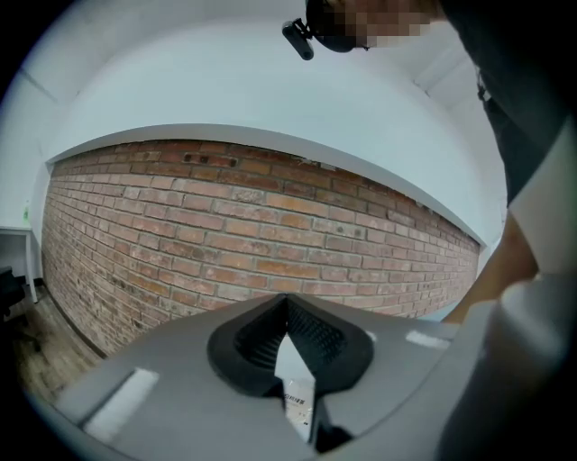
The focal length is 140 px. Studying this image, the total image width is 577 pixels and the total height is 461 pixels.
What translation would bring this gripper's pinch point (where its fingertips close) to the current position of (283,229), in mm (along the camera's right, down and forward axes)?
(-24, -56, 356)

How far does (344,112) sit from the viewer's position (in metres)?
0.38

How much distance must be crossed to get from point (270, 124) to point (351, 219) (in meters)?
0.43

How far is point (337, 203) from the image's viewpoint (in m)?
0.50

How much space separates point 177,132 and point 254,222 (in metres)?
0.43

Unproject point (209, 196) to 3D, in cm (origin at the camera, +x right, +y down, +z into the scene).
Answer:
(-27.5, -11.7, 43.3)

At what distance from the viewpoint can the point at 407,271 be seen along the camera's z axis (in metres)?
0.55

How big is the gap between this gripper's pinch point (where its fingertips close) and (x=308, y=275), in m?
0.39

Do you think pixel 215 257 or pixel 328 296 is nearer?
pixel 215 257

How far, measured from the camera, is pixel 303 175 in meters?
0.48

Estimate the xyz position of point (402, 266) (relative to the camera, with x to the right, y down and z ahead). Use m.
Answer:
(0.568, 0.184, 0.547)

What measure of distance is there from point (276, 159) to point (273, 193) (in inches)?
5.21

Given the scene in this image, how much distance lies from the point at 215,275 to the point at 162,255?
22.4cm

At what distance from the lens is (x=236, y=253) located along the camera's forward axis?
0.44 m

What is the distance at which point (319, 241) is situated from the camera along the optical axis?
0.48 metres

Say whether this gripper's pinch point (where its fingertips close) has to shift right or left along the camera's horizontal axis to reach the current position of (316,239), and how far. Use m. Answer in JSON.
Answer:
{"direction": "right", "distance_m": 0.096}

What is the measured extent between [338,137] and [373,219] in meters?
0.36

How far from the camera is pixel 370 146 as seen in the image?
1.255 ft

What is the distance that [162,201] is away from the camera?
15.70 inches

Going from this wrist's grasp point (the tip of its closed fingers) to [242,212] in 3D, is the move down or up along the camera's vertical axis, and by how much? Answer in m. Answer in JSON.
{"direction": "up", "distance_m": 0.112}

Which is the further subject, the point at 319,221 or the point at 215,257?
the point at 319,221

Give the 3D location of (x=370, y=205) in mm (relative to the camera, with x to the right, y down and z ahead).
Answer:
(355, -105, 527)

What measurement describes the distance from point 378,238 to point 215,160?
0.72m

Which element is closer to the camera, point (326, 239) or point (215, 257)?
point (215, 257)

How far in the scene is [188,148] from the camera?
419 mm
